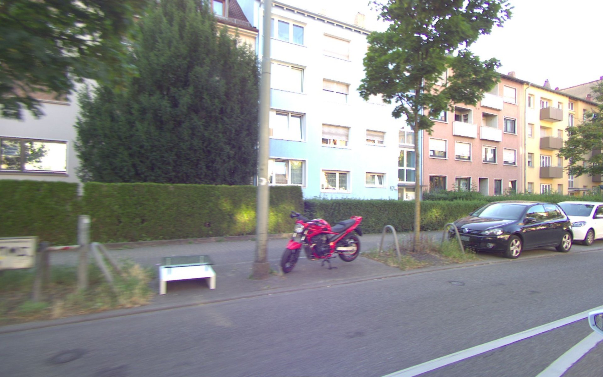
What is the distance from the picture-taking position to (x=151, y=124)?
33.2 ft

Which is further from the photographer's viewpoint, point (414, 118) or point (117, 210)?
point (117, 210)

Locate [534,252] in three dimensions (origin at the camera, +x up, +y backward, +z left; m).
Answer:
(-1.68, -8.73, -6.52)

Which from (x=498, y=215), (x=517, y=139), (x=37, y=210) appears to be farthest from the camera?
(x=517, y=139)

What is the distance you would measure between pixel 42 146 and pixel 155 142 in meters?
7.68

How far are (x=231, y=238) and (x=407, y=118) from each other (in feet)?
20.1

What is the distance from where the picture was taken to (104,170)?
9.94m

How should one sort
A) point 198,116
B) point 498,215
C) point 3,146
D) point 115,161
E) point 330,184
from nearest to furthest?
point 498,215
point 115,161
point 198,116
point 3,146
point 330,184

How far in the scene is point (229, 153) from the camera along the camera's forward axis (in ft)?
37.0

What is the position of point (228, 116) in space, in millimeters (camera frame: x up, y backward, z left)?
(2577, -11129, 2719)

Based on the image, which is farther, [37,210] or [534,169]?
[534,169]

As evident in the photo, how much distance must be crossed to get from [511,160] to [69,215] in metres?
33.5

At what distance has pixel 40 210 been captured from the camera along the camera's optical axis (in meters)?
7.69

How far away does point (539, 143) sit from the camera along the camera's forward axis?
30.4 metres

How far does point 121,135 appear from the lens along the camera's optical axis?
32.5 feet

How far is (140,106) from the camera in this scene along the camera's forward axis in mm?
10194

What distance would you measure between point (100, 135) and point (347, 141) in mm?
14192

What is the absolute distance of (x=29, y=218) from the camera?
7.60 meters

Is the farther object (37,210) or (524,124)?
(524,124)

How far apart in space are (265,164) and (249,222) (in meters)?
4.72

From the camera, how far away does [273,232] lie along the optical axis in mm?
10344

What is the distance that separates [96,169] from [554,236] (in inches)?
578

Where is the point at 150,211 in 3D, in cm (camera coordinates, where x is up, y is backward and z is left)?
(-57, -890, 440)
